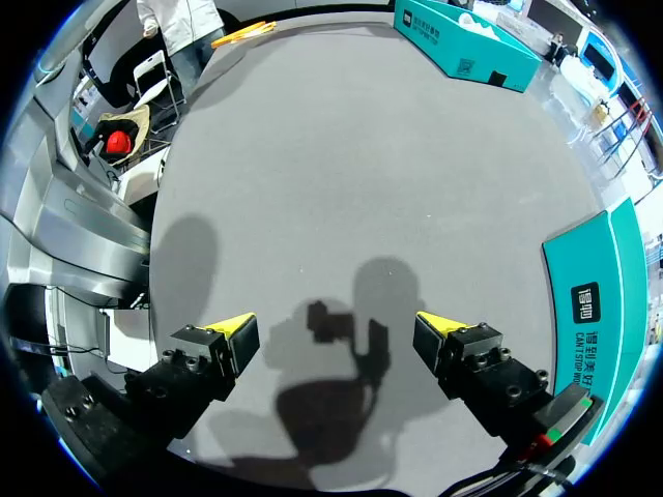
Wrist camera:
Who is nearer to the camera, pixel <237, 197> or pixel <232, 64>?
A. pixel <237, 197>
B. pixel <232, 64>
A.
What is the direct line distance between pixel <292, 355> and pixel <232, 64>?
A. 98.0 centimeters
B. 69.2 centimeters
B.
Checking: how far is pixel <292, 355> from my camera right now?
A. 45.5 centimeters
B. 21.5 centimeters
B.
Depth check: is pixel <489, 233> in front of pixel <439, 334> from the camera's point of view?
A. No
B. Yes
A.
